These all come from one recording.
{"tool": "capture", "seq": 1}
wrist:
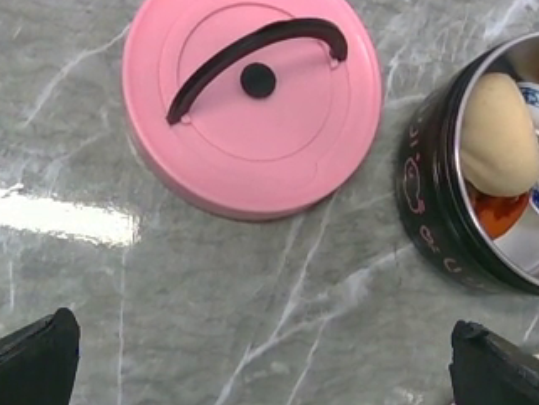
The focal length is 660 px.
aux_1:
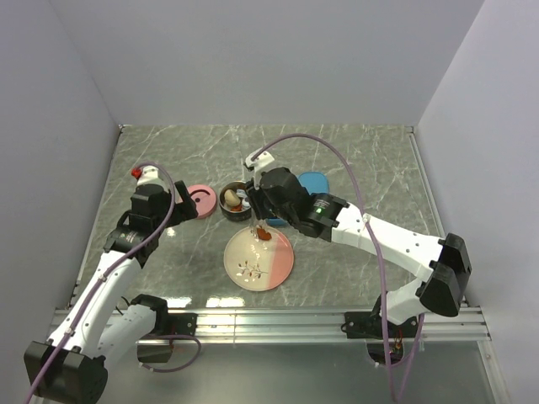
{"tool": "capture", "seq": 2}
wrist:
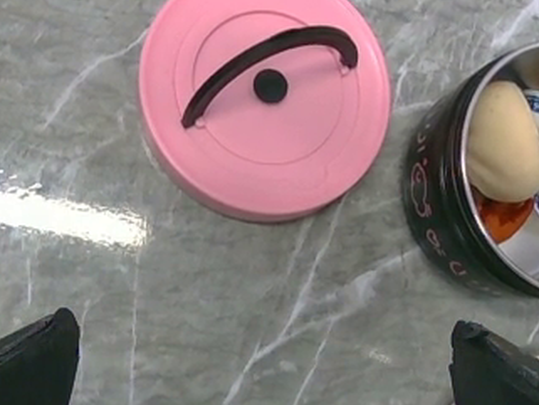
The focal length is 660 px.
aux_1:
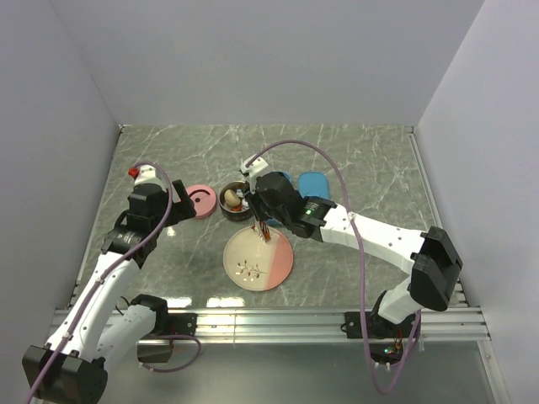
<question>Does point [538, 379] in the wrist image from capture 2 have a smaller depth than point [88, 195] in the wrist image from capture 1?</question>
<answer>Yes</answer>
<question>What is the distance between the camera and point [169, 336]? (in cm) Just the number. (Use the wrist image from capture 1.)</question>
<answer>29.7</answer>
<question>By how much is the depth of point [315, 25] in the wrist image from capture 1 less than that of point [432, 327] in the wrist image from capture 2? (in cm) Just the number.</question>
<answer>5.5</answer>
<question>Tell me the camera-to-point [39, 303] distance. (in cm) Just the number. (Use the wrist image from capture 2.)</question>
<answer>29.3</answer>
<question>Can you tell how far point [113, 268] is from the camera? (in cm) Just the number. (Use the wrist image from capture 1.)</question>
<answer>29.6</answer>
